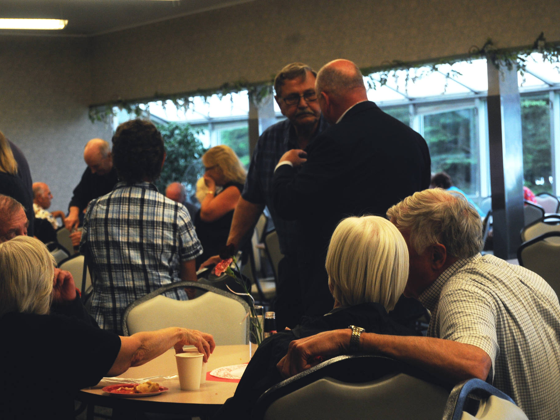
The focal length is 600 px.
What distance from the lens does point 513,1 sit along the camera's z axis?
6342mm

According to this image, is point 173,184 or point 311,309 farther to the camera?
point 173,184

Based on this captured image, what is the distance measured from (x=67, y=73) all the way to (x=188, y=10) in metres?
2.49

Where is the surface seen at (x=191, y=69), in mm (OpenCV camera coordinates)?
(-1265, -2014, 8524)

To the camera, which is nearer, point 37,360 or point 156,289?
point 37,360

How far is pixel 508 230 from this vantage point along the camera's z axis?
22.2ft

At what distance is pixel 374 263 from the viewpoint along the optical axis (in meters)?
1.40

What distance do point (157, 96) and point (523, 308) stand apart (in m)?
7.93

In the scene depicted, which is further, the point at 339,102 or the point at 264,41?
the point at 264,41

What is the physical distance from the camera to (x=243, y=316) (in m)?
2.68

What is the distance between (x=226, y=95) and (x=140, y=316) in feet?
20.1

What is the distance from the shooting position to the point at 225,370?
1.96m

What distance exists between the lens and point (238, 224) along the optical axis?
331cm

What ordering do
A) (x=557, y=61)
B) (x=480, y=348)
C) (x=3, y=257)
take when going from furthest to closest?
1. (x=557, y=61)
2. (x=3, y=257)
3. (x=480, y=348)

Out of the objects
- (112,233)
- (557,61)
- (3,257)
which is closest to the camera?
(3,257)

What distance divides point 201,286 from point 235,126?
1174cm

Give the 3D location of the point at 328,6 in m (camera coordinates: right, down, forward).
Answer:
(0.60, -2.55, 7.47)

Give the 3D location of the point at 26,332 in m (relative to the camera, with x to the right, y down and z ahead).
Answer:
(-0.65, 0.32, 1.53)

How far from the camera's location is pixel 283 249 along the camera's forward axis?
2.96 m

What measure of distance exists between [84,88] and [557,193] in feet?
29.8

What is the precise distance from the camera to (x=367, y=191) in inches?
92.2

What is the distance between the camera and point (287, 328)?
1.74m

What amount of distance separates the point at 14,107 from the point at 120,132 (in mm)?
7108
